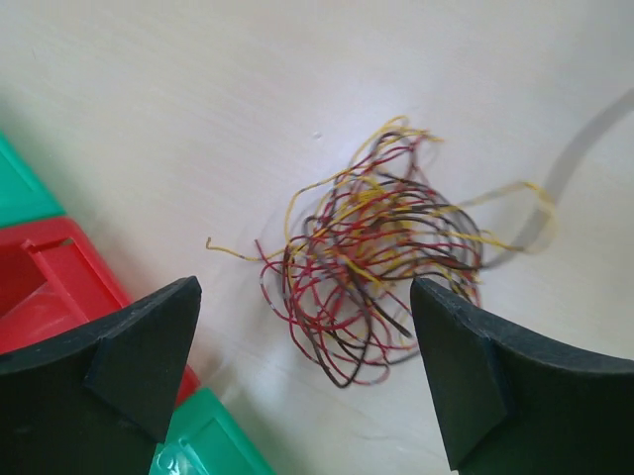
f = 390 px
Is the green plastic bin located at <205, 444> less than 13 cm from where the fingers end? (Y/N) Y.
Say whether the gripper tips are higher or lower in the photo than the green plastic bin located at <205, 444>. Higher.
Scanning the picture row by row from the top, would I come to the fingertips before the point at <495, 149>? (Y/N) N.
